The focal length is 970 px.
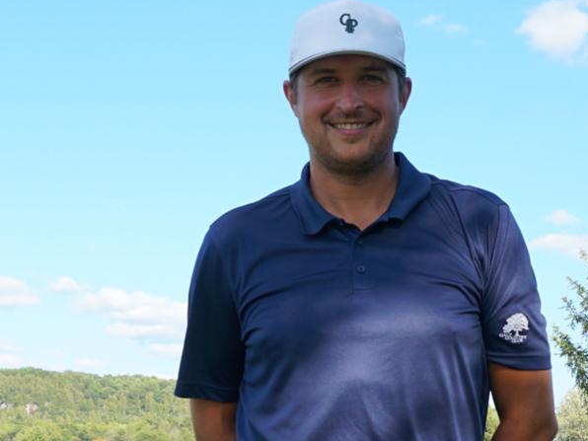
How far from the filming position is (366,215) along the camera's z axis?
2275 mm

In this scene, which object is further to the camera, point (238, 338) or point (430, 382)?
point (238, 338)

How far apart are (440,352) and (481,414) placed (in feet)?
0.66

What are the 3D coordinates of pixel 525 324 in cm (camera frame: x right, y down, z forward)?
(52, 23, 219)

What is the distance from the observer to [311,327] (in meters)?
2.11

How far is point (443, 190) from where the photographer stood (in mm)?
2304

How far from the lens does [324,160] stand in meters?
2.31

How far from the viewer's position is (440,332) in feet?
6.82

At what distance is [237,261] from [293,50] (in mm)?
526

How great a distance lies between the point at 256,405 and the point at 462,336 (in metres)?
0.48

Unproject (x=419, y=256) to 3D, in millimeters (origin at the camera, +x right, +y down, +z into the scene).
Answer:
(280, 79, 2169)

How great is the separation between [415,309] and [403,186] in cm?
33

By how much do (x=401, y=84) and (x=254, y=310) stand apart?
65 centimetres

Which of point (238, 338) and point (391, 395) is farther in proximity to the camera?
point (238, 338)

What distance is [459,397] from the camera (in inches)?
81.7

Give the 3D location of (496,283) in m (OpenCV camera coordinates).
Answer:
(0.46, 0.14, 2.21)

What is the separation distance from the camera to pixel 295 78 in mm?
2370

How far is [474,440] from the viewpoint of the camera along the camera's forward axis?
213cm

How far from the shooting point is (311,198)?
2.28m

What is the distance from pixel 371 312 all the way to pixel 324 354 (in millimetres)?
137
